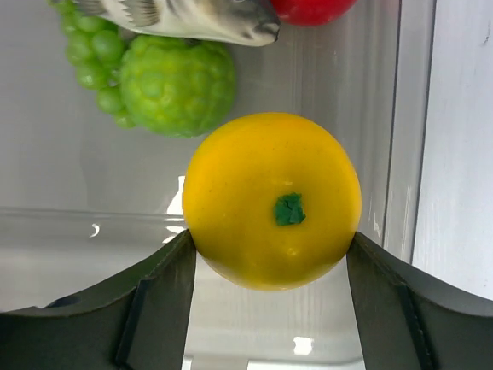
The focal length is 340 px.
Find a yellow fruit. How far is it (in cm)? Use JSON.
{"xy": [271, 201], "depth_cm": 11.9}
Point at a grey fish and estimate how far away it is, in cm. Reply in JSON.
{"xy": [179, 8], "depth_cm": 17.2}
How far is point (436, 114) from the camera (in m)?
0.26
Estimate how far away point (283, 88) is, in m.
0.26
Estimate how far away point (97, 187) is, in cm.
28.2
